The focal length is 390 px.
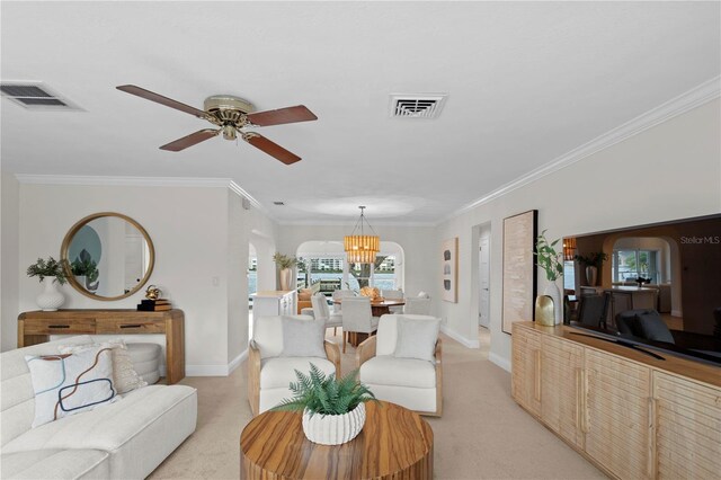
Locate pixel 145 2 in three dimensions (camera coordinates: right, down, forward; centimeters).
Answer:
(-87, -96, 156)

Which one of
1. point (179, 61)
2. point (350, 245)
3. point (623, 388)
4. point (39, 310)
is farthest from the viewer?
point (350, 245)

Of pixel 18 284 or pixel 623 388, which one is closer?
pixel 623 388

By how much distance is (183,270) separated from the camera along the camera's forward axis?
4.94m

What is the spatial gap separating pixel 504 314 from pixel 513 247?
3.18 ft

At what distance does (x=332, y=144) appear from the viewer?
339 centimetres

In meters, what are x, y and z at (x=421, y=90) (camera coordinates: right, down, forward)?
(0.37, -0.90, 2.33)

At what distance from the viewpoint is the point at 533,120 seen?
2.78 m

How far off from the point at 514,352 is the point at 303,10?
3.51 meters

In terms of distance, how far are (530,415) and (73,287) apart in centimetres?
543

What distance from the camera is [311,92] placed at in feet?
7.75

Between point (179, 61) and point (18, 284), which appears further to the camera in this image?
point (18, 284)

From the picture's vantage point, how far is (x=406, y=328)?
13.2ft

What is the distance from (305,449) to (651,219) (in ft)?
9.09

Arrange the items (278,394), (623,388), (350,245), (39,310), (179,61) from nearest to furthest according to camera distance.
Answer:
(179,61)
(623,388)
(278,394)
(39,310)
(350,245)

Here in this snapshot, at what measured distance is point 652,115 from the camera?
2.64 metres

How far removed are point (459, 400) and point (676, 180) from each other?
9.02 feet

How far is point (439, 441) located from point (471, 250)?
4.07 meters

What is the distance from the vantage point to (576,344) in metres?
2.85

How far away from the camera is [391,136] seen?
124 inches

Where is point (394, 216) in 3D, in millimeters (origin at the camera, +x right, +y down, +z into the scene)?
(719, -483, 8070)

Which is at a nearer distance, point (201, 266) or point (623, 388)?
point (623, 388)

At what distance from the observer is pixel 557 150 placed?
11.5ft
